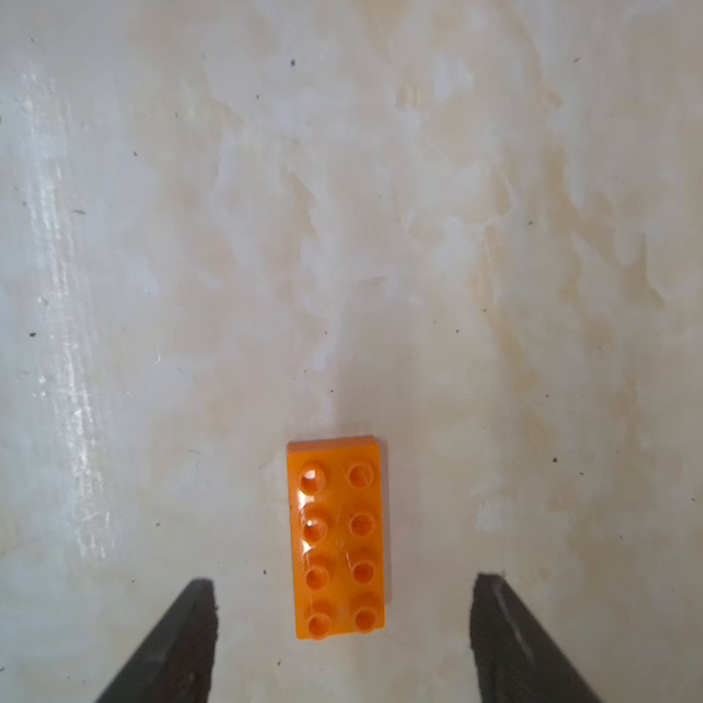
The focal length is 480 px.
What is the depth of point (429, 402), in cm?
17.5
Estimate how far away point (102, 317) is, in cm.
15.6
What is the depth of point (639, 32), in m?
0.168
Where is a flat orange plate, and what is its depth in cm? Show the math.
Position in the image: (336, 536)
Endpoints: (334, 440), (342, 634)
Size in the image = sqrt((342 - 334)^2 + (634 - 440)^2) = 194 px
True size: about 6.5 cm
Depth = focal length * true size / size in the image = 480 * 6.5 / 194 = 16.1 cm
